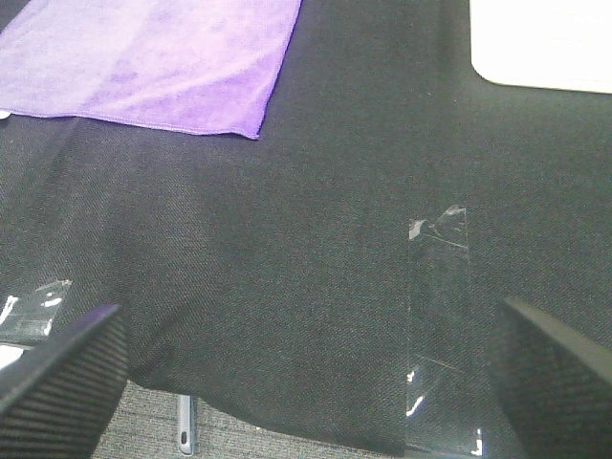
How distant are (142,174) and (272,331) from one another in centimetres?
18.5

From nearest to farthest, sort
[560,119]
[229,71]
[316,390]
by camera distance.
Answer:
1. [316,390]
2. [560,119]
3. [229,71]

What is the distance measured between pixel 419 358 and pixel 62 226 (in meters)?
0.29

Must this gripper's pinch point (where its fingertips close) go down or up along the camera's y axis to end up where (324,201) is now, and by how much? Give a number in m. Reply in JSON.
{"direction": "up", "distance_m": 0.041}

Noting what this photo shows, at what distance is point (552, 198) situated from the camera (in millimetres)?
387

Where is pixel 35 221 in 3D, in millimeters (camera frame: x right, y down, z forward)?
(-218, 7, 390)

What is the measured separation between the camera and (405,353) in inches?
12.72

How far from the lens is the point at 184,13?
53.9 cm

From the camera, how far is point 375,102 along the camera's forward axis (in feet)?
1.49

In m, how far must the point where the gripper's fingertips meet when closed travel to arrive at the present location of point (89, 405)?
0.05

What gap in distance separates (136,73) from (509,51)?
377 mm

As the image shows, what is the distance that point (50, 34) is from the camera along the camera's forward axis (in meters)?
0.53

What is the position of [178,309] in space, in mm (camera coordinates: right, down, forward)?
(-92, 69, 345)

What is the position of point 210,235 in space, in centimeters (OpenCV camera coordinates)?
(-7.6, 1.8, 37.9)

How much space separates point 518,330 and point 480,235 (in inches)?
10.97

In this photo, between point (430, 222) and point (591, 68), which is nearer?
point (430, 222)

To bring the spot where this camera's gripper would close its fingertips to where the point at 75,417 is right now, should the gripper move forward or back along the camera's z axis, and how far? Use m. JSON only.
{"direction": "back", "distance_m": 0.025}

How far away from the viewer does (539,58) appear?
1.565ft

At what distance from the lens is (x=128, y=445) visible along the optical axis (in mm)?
887

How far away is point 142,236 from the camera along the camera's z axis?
1.248 ft

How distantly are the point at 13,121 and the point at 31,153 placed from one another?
0.05m

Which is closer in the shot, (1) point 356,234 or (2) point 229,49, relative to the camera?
(1) point 356,234

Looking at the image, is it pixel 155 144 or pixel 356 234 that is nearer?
pixel 356 234

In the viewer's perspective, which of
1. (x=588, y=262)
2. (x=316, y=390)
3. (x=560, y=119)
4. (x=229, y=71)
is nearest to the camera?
(x=316, y=390)

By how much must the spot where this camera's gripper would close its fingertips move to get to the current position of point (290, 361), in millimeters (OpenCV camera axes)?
(-11, 69, 202)

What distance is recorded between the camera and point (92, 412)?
0.10 m

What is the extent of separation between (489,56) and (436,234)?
0.22m
